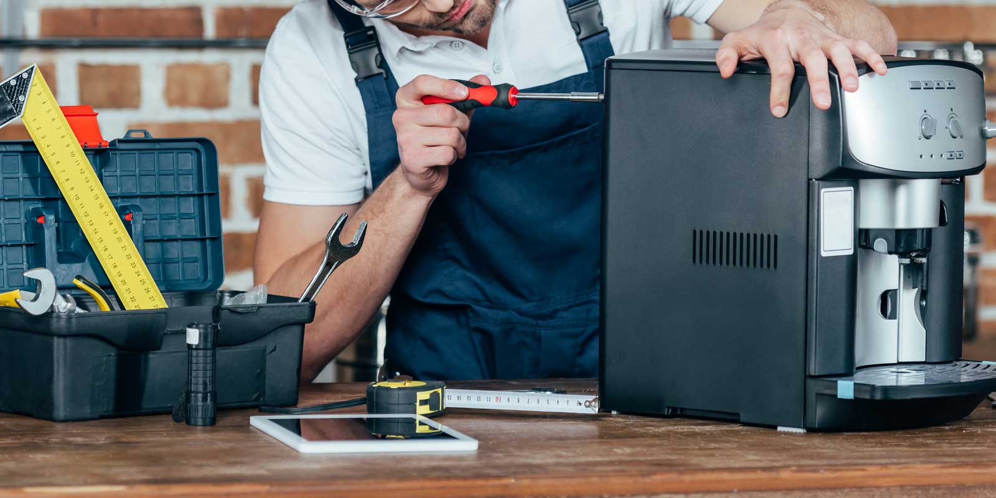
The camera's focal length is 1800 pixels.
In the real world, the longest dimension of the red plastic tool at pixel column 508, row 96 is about 0.17 m.
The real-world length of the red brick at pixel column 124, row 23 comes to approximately 0.23 m.
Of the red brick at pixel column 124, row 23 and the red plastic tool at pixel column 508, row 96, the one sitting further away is the red brick.
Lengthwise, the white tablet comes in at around 0.19 m.
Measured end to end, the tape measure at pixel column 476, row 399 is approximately 0.20 m.
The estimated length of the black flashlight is 0.09 m.
